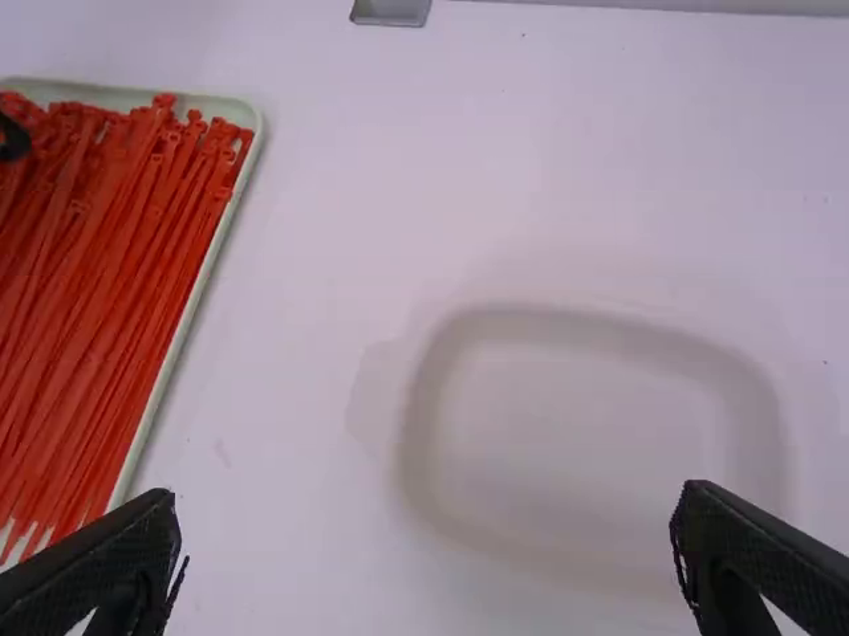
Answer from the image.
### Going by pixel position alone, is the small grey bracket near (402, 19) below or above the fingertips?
Above

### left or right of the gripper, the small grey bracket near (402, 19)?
Left

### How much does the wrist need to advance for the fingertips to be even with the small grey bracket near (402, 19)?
About 0.414 m

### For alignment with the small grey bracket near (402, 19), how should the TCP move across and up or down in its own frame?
0.022 m to the left; 0.113 m up

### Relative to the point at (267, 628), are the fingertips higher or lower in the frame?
Higher

